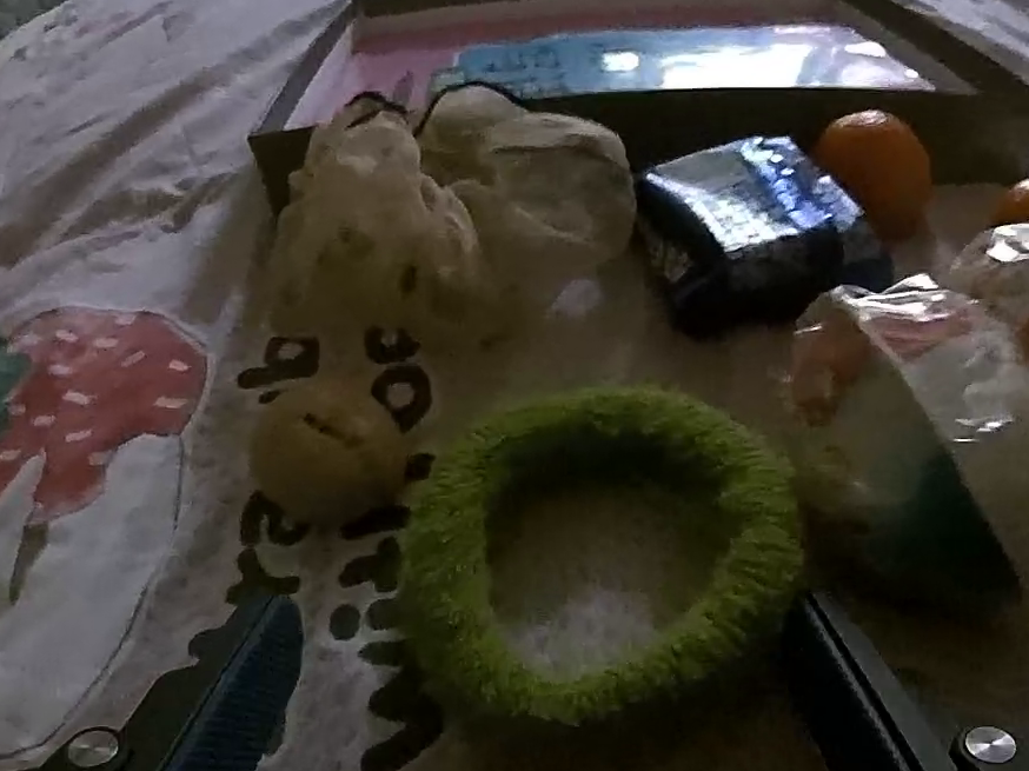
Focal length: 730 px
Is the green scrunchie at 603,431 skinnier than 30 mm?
nope
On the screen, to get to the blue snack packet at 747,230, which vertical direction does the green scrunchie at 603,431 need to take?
up
